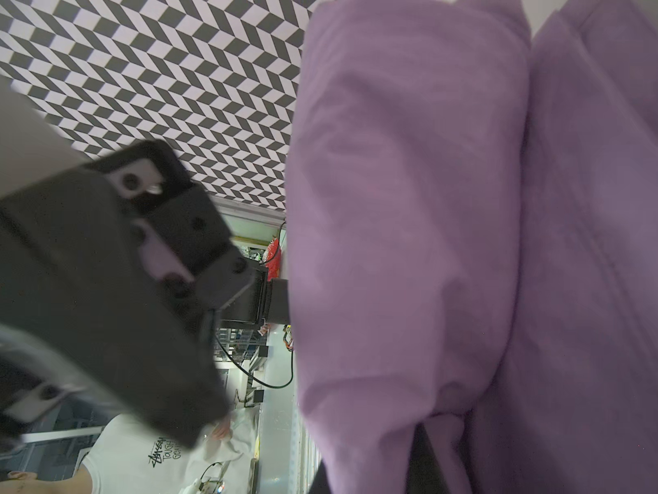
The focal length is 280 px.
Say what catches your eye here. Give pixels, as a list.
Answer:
- pants (395, 256)

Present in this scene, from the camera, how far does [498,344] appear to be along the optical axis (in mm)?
88

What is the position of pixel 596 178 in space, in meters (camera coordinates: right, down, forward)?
(0.070, -0.017, 0.068)

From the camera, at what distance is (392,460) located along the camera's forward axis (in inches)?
2.59

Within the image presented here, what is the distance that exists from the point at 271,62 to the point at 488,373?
49.5cm

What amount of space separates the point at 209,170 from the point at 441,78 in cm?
65.6

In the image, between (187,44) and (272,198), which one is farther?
(272,198)

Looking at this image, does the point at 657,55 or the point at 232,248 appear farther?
the point at 232,248

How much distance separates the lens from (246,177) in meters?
0.66

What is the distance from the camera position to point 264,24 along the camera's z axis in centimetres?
40.6

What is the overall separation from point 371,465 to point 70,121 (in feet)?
2.42

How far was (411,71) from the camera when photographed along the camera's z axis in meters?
0.07

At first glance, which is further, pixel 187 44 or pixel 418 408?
pixel 187 44

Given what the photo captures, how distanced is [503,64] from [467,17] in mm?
16

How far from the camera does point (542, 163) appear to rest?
80 millimetres

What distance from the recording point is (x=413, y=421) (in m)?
0.07

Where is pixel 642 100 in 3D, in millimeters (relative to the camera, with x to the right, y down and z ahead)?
(79, -34, 64)

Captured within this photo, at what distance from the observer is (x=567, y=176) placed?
0.07 m
